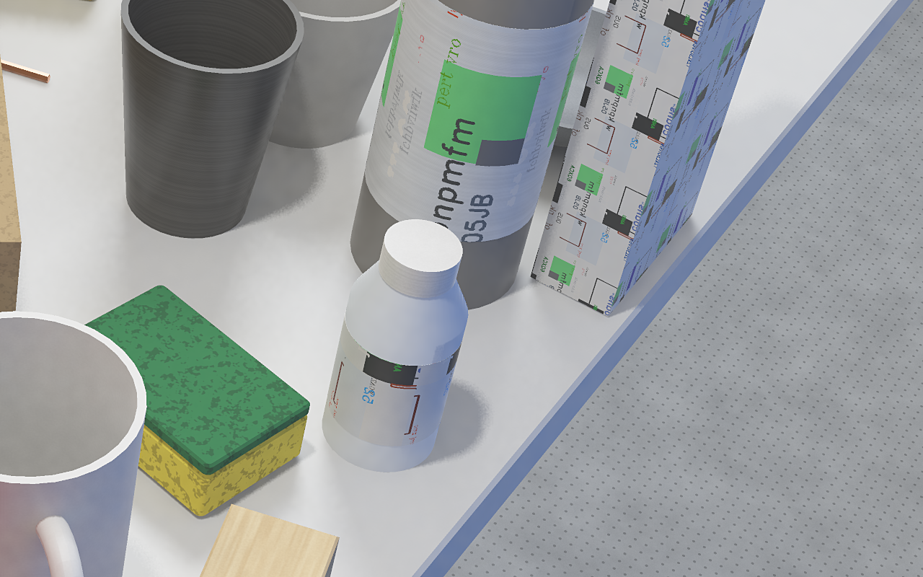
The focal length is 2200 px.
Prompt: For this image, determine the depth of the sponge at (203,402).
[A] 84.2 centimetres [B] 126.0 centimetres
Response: A

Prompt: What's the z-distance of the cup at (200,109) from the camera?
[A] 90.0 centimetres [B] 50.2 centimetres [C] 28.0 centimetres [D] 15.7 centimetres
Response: A

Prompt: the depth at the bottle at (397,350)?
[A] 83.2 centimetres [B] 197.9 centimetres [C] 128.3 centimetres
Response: A

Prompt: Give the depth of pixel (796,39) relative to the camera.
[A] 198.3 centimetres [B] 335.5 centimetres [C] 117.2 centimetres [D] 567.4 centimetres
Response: C

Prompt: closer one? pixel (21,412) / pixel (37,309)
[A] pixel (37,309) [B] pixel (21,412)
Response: B

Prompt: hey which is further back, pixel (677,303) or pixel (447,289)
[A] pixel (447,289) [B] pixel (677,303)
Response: B

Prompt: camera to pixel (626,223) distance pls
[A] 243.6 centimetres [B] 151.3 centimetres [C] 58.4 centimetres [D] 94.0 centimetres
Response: D

